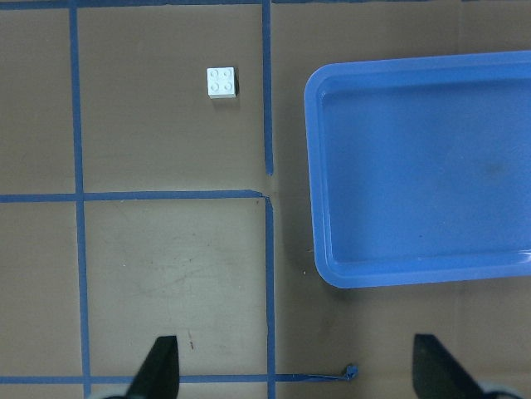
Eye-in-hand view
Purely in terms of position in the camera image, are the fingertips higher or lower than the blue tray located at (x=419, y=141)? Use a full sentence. The fingertips are lower in the camera image.
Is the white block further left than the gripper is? yes
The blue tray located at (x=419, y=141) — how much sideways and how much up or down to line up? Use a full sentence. For the TCP to aim directly at the blue tray, the required in-plane correction is 0.176 m to the right and 0.095 m up.
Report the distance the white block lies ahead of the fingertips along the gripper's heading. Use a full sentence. Projected onto the approach axis, the distance from the fingertips to the white block comes to 0.324 m.
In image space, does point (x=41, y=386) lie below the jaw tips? Yes.
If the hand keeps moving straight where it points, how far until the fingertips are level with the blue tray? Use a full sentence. Only counting the approach direction, the blue tray is forward of the fingertip plane by 0.338 m.
